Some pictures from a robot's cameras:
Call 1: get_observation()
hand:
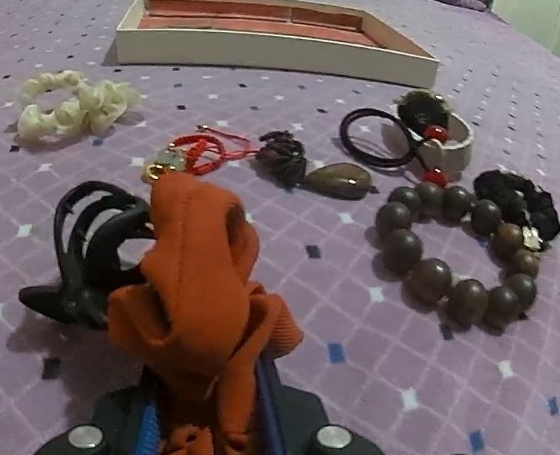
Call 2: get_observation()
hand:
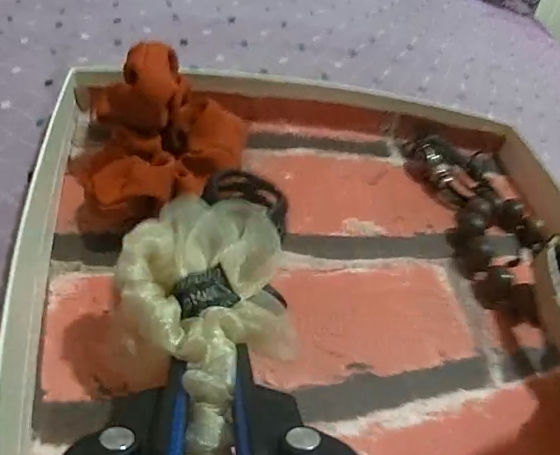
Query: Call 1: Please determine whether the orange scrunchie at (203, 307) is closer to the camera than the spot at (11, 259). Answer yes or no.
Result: Yes.
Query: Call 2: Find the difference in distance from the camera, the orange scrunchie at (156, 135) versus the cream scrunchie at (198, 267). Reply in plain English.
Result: Depth difference is 6.0 cm.
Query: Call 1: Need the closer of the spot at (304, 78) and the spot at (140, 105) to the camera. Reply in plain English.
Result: Going with the spot at (140, 105).
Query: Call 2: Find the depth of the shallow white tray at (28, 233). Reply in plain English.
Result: Its depth is about 13.6 cm.
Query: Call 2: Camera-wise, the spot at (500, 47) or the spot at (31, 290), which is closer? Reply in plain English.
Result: Looks like the spot at (31, 290).
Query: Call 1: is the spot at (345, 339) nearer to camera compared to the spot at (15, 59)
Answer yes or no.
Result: Yes.
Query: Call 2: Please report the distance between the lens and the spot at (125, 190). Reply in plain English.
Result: 16.2 cm, roughly.
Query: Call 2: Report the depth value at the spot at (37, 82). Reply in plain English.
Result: The camera is 25.0 cm from the spot at (37, 82).
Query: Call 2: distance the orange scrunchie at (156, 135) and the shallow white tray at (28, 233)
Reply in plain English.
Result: Roughly 7.3 cm in a straight line.
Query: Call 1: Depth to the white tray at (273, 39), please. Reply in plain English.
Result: Roughly 37.1 cm from the viewpoint.
